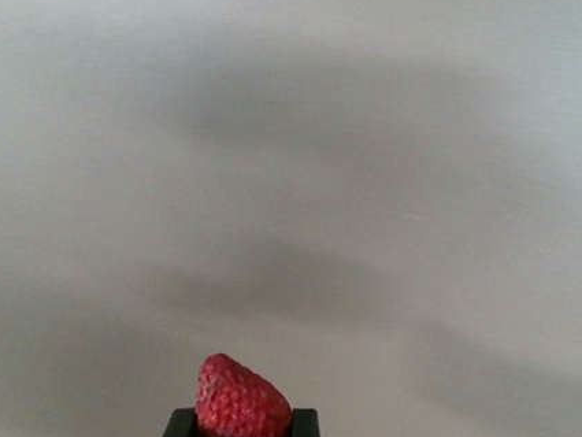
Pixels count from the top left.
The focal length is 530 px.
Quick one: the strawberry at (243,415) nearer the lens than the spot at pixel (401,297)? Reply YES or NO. YES
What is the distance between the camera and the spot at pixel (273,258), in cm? 24.9 centimetres
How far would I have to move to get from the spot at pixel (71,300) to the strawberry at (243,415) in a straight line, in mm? 187 millimetres
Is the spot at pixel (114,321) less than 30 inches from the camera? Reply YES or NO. YES
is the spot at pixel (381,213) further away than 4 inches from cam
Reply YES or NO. YES
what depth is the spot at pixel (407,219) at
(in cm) 22.7 centimetres
